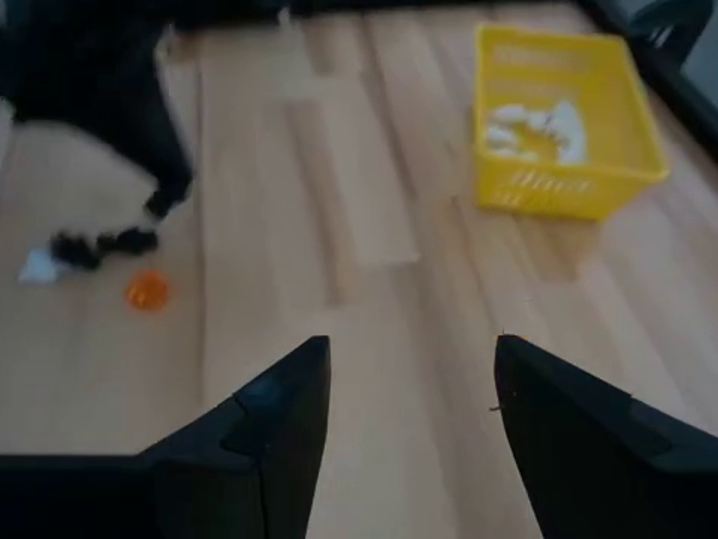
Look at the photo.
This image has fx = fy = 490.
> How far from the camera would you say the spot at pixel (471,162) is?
approx. 36.3 centimeters
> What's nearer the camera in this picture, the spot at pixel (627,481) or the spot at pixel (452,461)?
the spot at pixel (627,481)
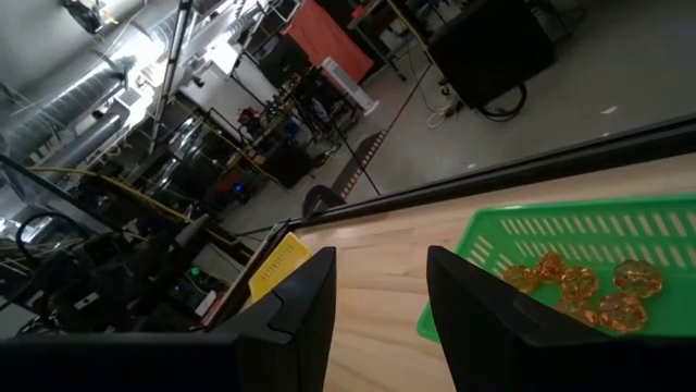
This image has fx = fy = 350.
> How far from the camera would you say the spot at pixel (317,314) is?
approx. 7.1 centimeters
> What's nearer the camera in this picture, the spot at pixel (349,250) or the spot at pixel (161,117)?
the spot at pixel (349,250)
